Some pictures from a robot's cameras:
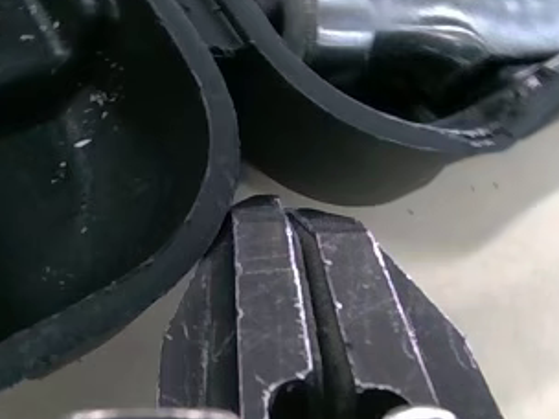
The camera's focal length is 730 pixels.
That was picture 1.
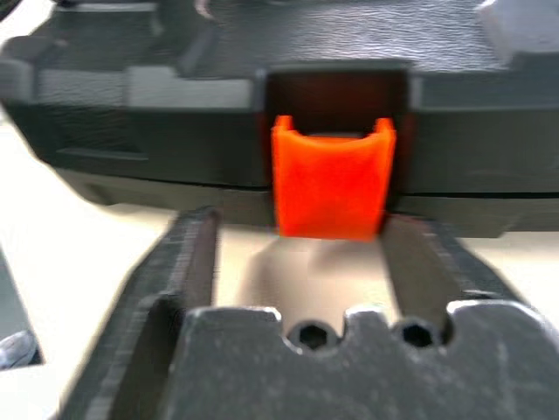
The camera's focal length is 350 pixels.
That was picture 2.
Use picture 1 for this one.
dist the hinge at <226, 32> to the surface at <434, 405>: 3.0 in
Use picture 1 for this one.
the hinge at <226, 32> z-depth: 4.7 in
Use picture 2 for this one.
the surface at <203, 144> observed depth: 3.5 in
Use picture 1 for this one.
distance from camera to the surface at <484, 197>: 5.9 in
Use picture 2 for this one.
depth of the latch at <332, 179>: 3.5 in
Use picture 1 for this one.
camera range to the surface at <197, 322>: 2.8 in
